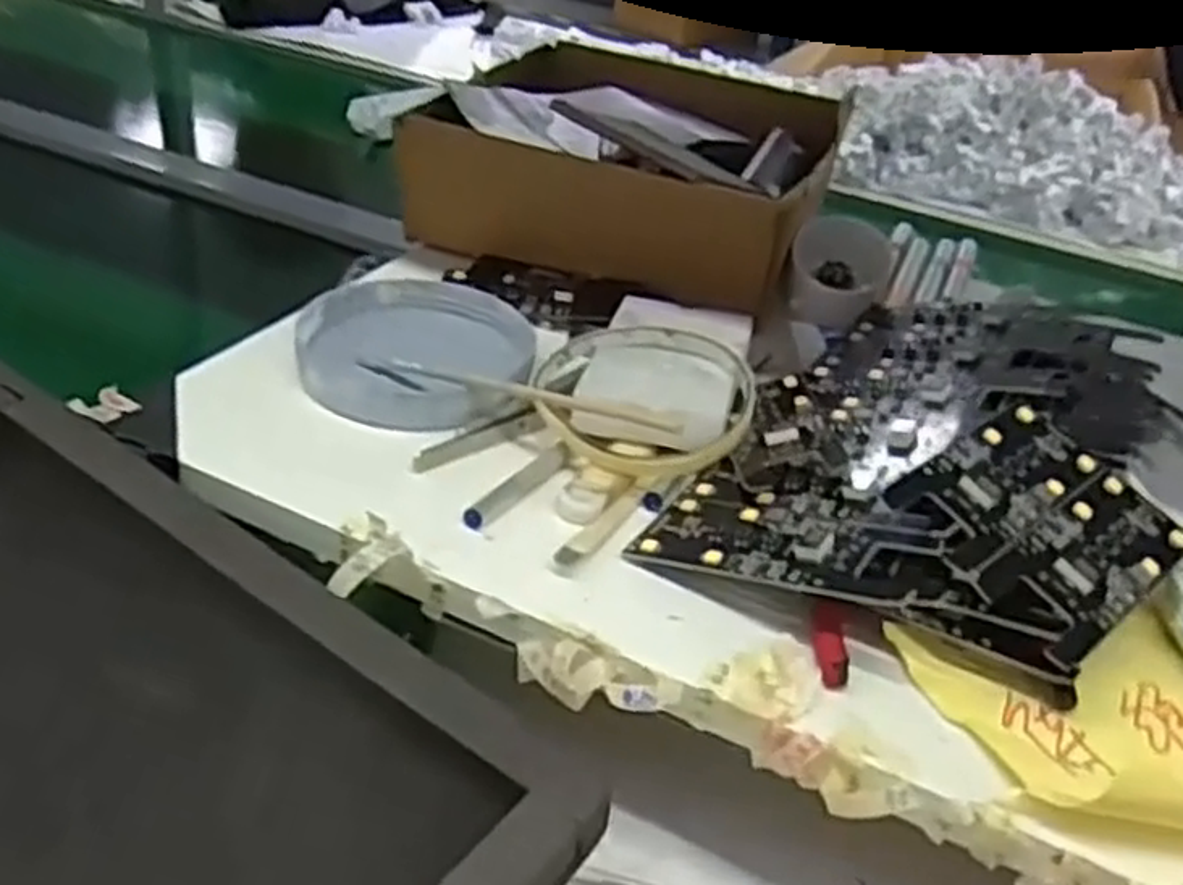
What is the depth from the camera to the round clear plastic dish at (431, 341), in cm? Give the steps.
Opposite edges: (295, 355), (536, 355)
Physical size across the view ≈ 10.5 cm
Size in pixels = 536 - 295 = 241 px
Focal length ≈ 1080 px
Depth = focal length × physical size / size in pixels = 1080 × 10.5 / 241 = 47.1 cm
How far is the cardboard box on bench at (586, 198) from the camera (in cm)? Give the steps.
Opposite edges: (395, 124), (815, 213)
Physical size across the view ≈ 24.4 cm
Size in pixels = √((815 - 395)² + (213 - 124)²) = 429 px
Depth = focal length × physical size / size in pixels = 1080 × 24.4 / 429 = 61.4 cm
